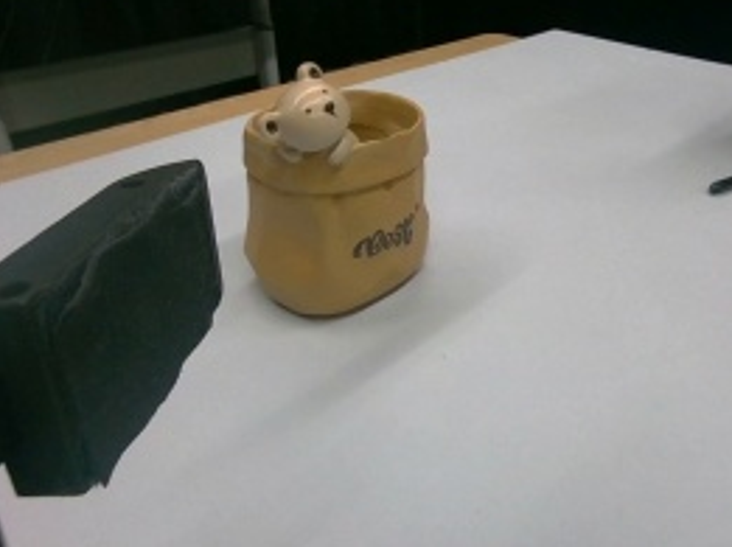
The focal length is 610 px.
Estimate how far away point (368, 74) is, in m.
0.63
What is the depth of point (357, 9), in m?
2.61
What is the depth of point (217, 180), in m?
0.38
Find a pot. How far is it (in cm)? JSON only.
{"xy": [340, 217], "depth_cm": 24.5}
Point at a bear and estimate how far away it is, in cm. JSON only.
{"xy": [307, 119], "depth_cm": 21.7}
